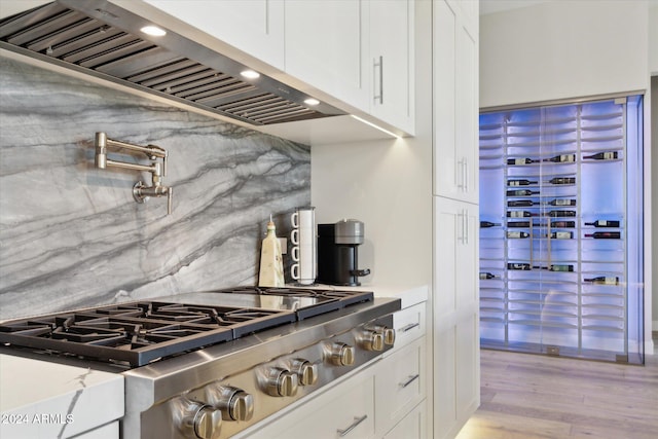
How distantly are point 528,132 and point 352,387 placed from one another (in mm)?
3866

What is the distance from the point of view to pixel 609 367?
4152mm

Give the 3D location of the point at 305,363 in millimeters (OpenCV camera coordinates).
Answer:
(-54, 339, 1203)

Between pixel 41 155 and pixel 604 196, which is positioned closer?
pixel 41 155

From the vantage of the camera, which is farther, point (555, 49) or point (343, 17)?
point (555, 49)

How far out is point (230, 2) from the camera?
3.95ft

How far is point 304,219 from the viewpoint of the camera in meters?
2.21

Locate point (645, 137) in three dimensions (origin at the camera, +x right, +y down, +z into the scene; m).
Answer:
(2.70, -0.70, 4.36)

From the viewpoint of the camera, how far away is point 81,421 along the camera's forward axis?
73cm

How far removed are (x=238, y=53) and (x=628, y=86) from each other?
4.18m

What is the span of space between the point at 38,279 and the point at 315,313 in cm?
72

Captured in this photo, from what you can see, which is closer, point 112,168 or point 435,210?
point 112,168

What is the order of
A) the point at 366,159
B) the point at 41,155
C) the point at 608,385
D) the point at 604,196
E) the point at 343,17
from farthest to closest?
the point at 604,196, the point at 608,385, the point at 366,159, the point at 343,17, the point at 41,155

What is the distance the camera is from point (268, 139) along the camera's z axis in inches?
88.7

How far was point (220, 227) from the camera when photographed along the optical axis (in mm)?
1945

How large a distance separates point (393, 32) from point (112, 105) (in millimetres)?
1177

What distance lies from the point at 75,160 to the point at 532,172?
415 centimetres

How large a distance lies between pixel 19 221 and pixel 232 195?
86 centimetres

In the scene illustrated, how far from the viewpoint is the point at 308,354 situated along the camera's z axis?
128cm

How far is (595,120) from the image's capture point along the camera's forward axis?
14.6ft

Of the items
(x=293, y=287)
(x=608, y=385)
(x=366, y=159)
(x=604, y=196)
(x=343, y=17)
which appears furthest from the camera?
(x=604, y=196)

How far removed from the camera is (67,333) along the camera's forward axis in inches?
39.9

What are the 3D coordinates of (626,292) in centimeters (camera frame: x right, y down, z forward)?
(252, 62, 433)
